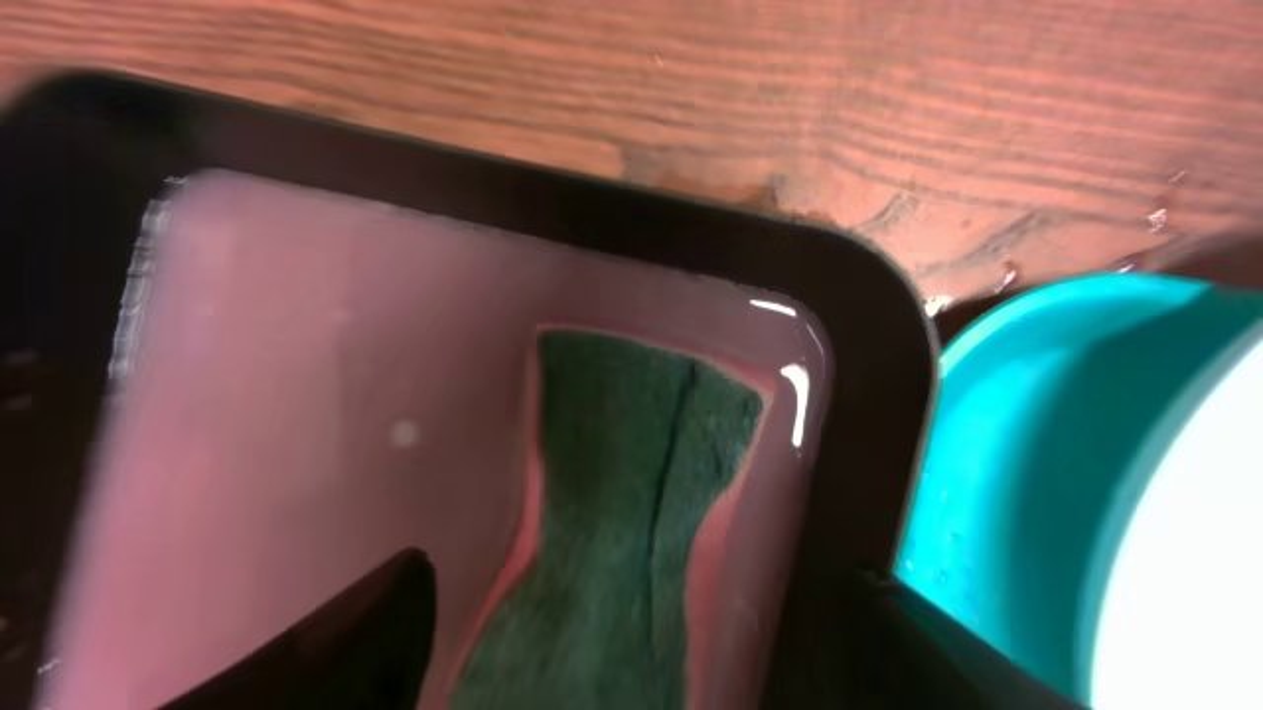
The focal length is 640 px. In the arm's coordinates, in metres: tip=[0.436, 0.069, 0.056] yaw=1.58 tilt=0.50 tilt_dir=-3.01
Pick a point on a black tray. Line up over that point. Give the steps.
Black tray: pixel (107, 135)
Going straight down, the gripper lands at: (645, 509)
Offset right in the picture ≈ -0.117 m
Offset up in the picture ≈ 0.083 m
Picture right, in the arm's axes = (cos(yaw), sin(yaw)) = (cos(1.58), sin(1.58)) = (-0.009, 1.000)
Picture up, in the arm's axes = (-sin(yaw), cos(yaw)) = (-1.000, -0.009)
Move = offset right * picture right + offset up * picture up = -0.117 * (-0.009, 1.000) + 0.083 * (-1.000, -0.009) = (-0.082, -0.118) m
Goal = tip + move = (0.436, 0.069) + (-0.082, -0.118) = (0.354, -0.049) m
Distance to move = sqrt((-0.082)^2 + (-0.118)^2) = 0.144 m
Lined up before the move (within 0.02 m)? 0.144 >= 0.02, so no
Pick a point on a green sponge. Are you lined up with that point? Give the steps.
Green sponge: pixel (646, 417)
Going straight down, the gripper lands at: (645, 509)
Offset right in the picture ≈ -0.001 m
Offset up in the picture ≈ 0.022 m
Picture right, in the arm's axes = (cos(yaw), sin(yaw)) = (cos(1.58), sin(1.58)) = (-0.009, 1.000)
Picture up, in the arm's axes = (-sin(yaw), cos(yaw)) = (-1.000, -0.009)
Move = offset right * picture right + offset up * picture up = -0.001 * (-0.009, 1.000) + 0.022 * (-1.000, -0.009) = (-0.022, -0.001) m
Goal = tip + move = (0.436, 0.069) + (-0.022, -0.001) = (0.414, 0.068) m
Distance to move = sqrt((-0.022)^2 + (-0.001)^2) = 0.022 m
Lined up (within 0.02 m)? 0.022 >= 0.02, so no
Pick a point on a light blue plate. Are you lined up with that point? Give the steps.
Light blue plate: pixel (1072, 365)
Going straight down, the gripper lands at: (645, 509)
Offset right in the picture ≈ 0.096 m
Offset up in the picture ≈ 0.035 m
Picture right, in the arm's axes = (cos(yaw), sin(yaw)) = (cos(1.58), sin(1.58)) = (-0.009, 1.000)
Picture up, in the arm's axes = (-sin(yaw), cos(yaw)) = (-1.000, -0.009)
Move = offset right * picture right + offset up * picture up = 0.096 * (-0.009, 1.000) + 0.035 * (-1.000, -0.009) = (-0.036, 0.096) m
Goal = tip + move = (0.436, 0.069) + (-0.036, 0.096) = (0.400, 0.165) m
Distance to move = sqrt((-0.036)^2 + 0.096^2) = 0.103 m
Lined up (within 0.02 m)? 0.103 >= 0.02, so no
